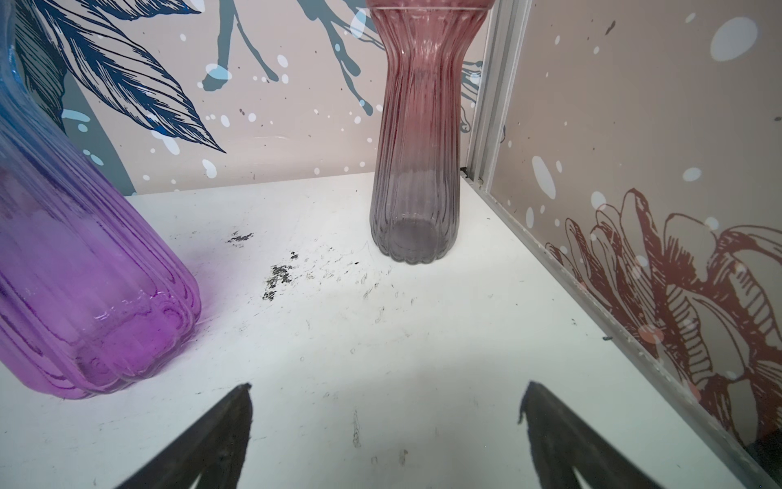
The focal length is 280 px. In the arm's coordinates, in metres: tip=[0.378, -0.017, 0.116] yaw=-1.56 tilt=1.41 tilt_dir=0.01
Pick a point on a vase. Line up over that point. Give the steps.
Vase: at (102, 301)
Where the gripper would land: below the image
Error right in the image ≈ -0.172 m
Error up in the image ≈ 0.069 m
Image right, in the arm's axes = (cos(yaw), sin(yaw)) = (cos(-1.56), sin(-1.56)) = (0.011, -1.000)
Image up, in the arm's axes = (-sin(yaw), cos(yaw)) = (1.000, 0.011)
Move = error right · image right + error up · image up = -0.172 · (0.011, -1.000) + 0.069 · (1.000, 0.011) = (0.067, 0.173) m
Target = tip + move = (0.378, -0.017) + (0.067, 0.173) = (0.445, 0.156) m
Length of the move = √(0.067² + 0.173²) = 0.186 m
Lined up before moving (within 0.02 m)? 0.186 ≥ 0.02, so no
